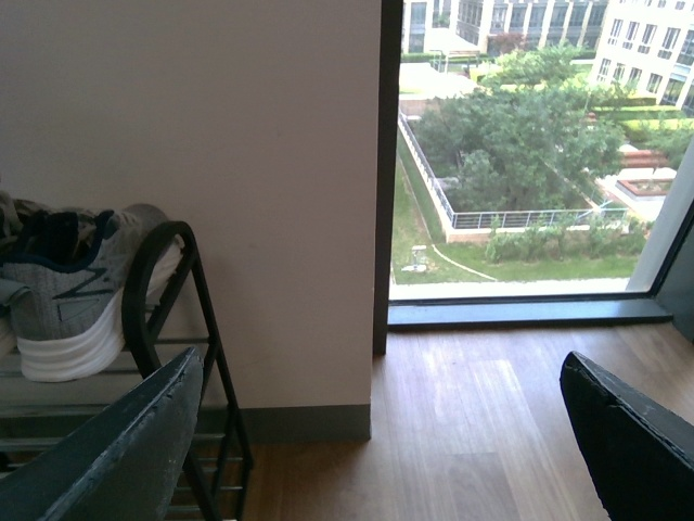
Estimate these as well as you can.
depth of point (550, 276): 117.5 cm.
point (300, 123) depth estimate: 50.0 cm.
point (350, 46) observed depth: 45.7 cm.
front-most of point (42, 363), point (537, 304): Point (42, 363).
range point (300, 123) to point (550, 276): 92.9 cm.
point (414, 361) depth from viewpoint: 106.0 cm.
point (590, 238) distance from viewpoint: 111.2 cm.
